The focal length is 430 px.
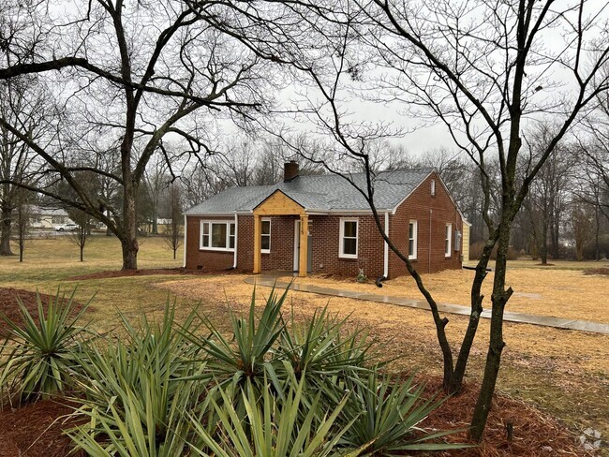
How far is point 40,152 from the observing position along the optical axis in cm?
1516

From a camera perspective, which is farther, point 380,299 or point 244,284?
point 244,284

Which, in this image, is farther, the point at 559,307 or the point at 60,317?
the point at 559,307

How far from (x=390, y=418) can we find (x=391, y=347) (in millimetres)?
3610

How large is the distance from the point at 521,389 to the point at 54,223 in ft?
282

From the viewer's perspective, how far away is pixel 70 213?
25.8 m

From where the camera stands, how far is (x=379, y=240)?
15812mm

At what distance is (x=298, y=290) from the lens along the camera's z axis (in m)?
12.9

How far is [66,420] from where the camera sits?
3.13m

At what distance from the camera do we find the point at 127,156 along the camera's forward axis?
64.0ft

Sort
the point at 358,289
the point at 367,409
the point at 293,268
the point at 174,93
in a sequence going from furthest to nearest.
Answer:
1. the point at 293,268
2. the point at 358,289
3. the point at 174,93
4. the point at 367,409

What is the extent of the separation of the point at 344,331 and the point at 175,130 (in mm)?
17026

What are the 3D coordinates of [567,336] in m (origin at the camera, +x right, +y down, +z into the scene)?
(4.55, 1.87, 7.49)

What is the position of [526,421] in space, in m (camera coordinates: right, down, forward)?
(1.83, 1.60, 3.58)

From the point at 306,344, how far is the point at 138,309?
7.19 metres

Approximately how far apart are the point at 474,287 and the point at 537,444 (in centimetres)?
126

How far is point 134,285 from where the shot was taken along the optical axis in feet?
45.8

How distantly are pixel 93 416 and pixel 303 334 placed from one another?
1.86 metres

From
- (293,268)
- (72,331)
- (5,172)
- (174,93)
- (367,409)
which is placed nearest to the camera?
(367,409)

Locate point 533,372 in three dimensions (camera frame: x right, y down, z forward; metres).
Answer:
(2.80, 1.75, 5.29)

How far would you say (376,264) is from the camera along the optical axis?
15.9 meters

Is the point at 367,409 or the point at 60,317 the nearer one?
the point at 367,409

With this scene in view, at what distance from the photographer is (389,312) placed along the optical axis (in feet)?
31.2
